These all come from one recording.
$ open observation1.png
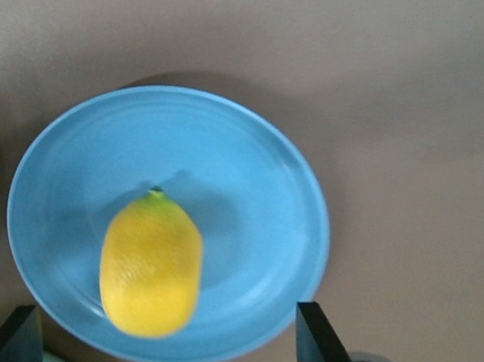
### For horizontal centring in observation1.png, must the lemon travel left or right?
right

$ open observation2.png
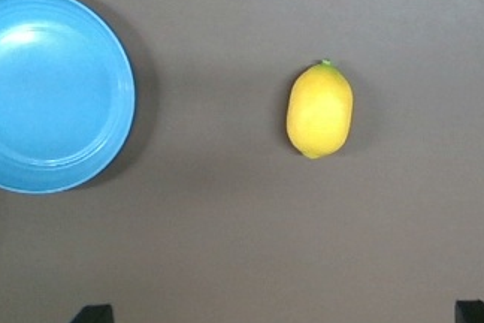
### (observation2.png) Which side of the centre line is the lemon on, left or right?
right

